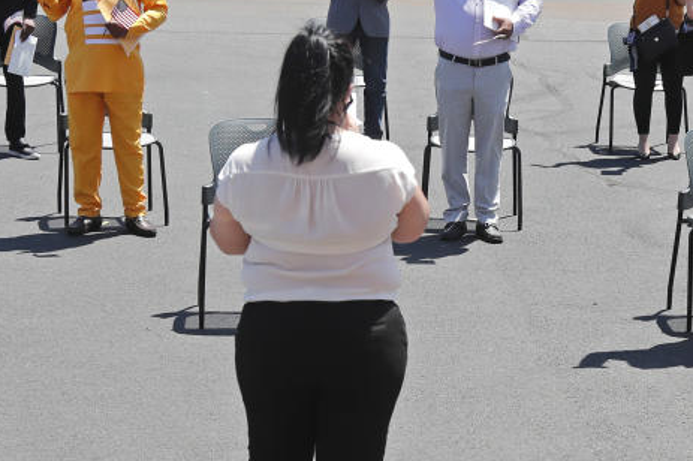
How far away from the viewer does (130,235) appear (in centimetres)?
1202

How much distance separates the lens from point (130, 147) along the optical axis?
11775 mm

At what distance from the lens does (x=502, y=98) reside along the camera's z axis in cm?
1192

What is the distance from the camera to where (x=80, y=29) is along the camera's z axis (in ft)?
37.7

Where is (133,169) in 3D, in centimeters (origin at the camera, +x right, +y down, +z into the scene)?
(-142, -40, 1183)

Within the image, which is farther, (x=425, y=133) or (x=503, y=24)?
(x=425, y=133)

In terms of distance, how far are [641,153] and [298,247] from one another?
9.34 meters

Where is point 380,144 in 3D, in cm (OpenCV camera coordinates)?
(12, -29, 592)

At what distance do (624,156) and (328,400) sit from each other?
9.35 metres

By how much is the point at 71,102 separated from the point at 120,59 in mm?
463

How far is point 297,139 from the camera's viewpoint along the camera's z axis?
5.75 meters

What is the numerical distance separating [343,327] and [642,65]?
8952 millimetres

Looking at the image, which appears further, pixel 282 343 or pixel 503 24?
pixel 503 24

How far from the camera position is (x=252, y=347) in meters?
5.88

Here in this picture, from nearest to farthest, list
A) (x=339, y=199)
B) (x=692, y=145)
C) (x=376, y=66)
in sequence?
(x=339, y=199) < (x=692, y=145) < (x=376, y=66)

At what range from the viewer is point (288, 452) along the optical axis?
19.7ft

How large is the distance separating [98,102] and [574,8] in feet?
41.8

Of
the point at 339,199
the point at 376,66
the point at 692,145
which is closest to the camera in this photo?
the point at 339,199

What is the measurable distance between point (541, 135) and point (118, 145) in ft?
16.8

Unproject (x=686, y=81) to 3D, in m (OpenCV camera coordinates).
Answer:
(3.38, -1.48, 17.64)

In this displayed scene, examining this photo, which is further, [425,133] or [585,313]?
[425,133]

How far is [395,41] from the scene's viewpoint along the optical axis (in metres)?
20.1

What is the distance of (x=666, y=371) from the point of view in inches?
366
